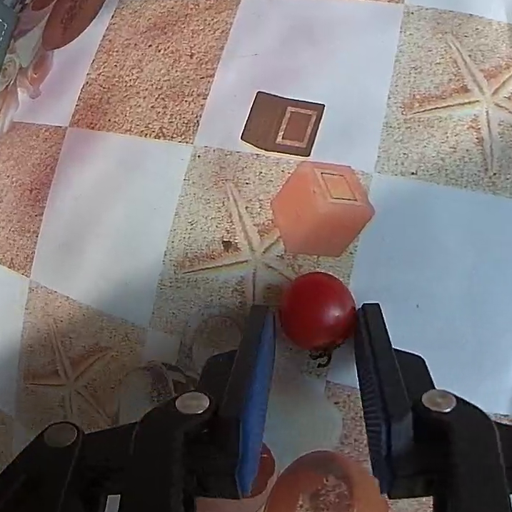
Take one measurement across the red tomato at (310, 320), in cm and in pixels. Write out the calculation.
True size: about 2.2 cm
Edges: (292, 342), (342, 282)
Size in the image = sqrt((342 - 292)^2 + (342 - 282)^2) = 78 px
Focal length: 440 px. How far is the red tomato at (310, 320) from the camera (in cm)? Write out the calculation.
Distance = focal length * true size / size in the image = 440 * 2.2 / 78 = 12.4 cm
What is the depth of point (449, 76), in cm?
13.9
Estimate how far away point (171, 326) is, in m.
0.14
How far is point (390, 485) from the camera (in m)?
0.07
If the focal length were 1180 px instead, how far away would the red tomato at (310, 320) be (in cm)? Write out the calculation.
Distance = focal length * true size / size in the image = 1180 * 2.2 / 78 = 33.3 cm
